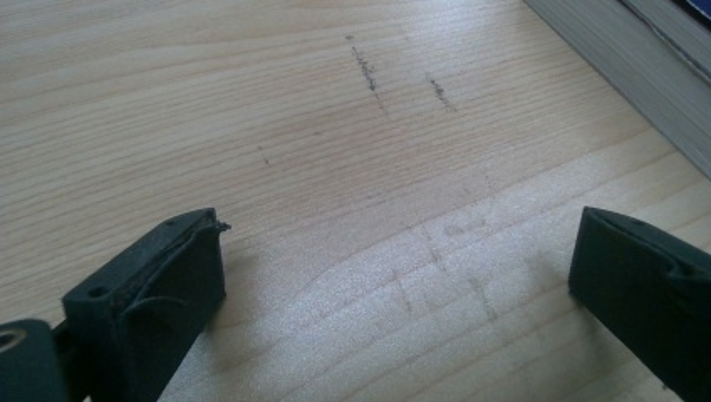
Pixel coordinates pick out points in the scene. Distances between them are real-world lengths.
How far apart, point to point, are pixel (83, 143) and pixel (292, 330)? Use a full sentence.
Measured point to point, pixel (83, 143) and pixel (292, 330) are 98 mm apart.
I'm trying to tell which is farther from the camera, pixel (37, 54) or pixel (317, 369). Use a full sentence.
From the camera's viewpoint, the farther of pixel (37, 54) and pixel (317, 369) is pixel (37, 54).
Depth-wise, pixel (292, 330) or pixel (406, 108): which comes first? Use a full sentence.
Of pixel (292, 330) and pixel (406, 108), the shallower in depth is pixel (292, 330).
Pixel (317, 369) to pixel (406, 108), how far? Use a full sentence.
A straight line from pixel (317, 369) to pixel (406, 108) would be 86 mm long.
